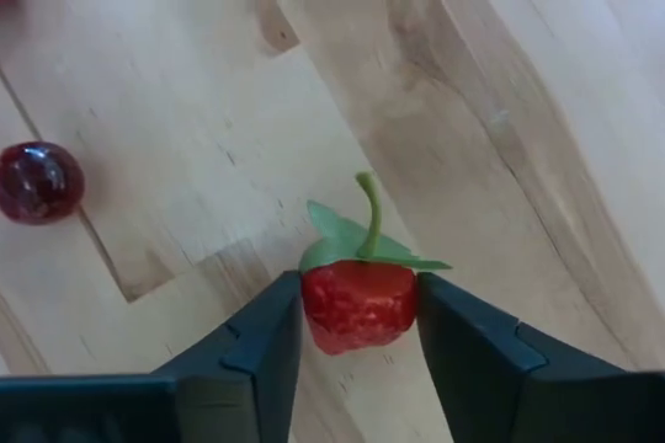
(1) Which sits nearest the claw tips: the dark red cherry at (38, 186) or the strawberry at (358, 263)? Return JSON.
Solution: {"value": "strawberry"}
